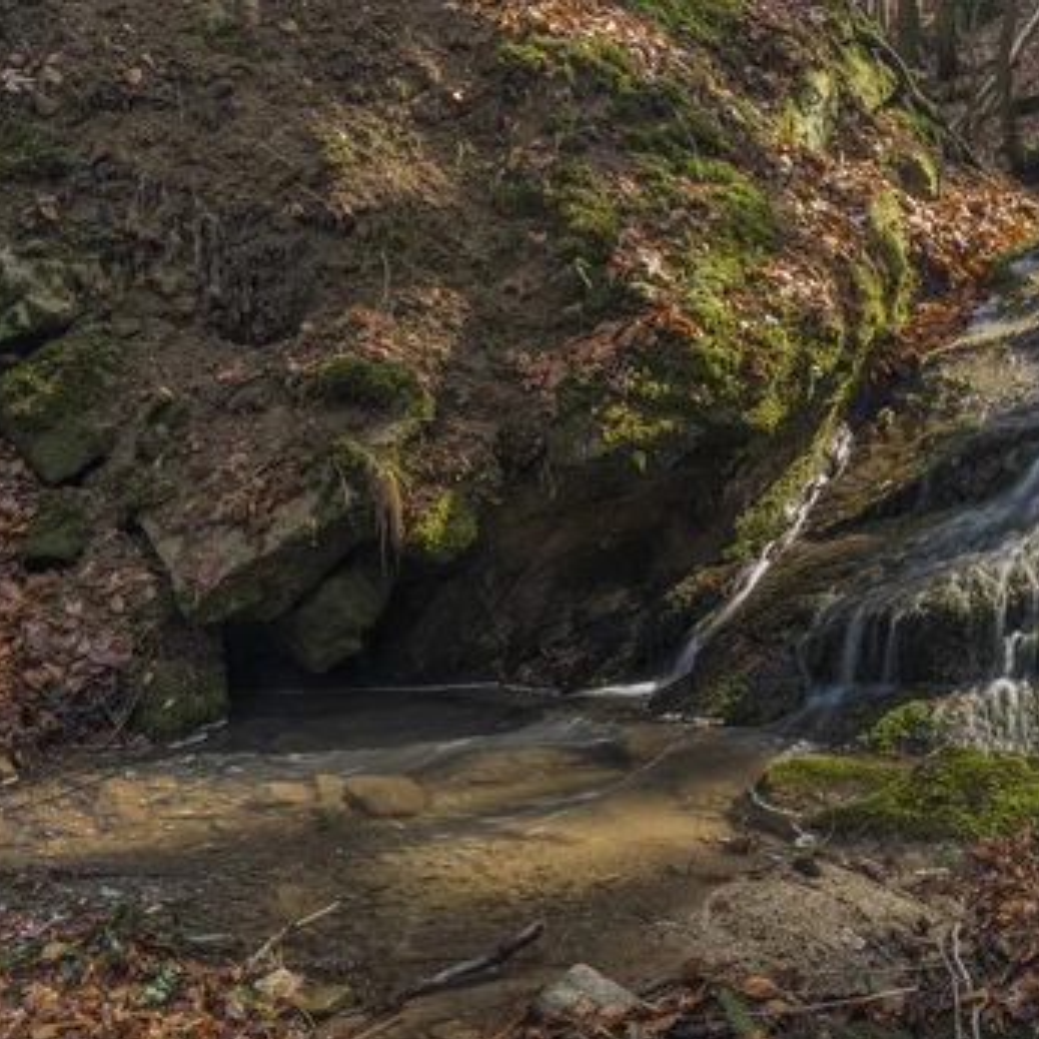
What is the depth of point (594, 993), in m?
3.728
